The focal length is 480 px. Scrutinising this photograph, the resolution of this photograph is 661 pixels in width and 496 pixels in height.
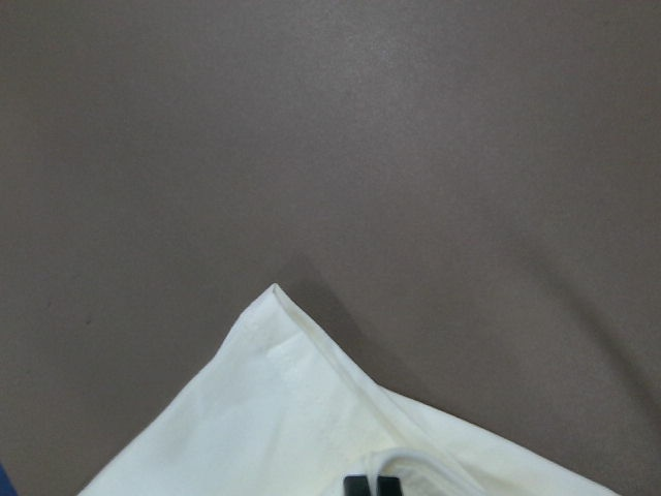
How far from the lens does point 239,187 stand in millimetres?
211

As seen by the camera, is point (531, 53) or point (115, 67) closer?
point (531, 53)

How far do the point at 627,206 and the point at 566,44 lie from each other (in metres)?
0.07

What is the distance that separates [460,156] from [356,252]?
0.06m

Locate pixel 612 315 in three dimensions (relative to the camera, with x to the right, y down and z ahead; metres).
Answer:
(0.109, 0.027, 0.185)

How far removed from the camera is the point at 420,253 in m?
0.20

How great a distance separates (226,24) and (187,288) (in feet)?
0.40

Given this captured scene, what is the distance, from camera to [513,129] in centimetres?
19.7

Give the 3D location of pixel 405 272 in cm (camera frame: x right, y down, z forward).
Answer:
(3.0, 1.1, 19.8)

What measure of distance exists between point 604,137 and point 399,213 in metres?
0.09

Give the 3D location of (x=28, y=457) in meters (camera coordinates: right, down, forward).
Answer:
(-0.137, 0.095, 0.214)

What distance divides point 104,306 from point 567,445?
20.2cm

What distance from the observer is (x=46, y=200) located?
224mm

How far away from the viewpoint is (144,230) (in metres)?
0.22

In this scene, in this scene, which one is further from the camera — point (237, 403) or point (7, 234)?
point (7, 234)

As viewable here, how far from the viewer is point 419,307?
0.20m

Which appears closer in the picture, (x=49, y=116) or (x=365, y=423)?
(x=365, y=423)

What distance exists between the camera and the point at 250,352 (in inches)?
7.89

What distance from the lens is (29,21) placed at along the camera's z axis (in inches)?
9.20

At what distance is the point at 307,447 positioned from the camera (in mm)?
191
